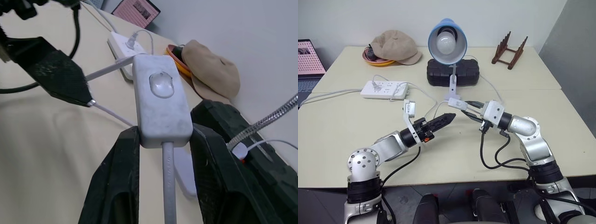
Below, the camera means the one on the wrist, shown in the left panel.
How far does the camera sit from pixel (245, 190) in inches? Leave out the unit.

2

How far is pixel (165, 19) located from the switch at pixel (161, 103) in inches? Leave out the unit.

32

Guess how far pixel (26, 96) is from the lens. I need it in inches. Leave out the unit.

9

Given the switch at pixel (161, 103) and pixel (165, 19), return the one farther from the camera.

pixel (165, 19)

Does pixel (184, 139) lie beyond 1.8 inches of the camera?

Yes

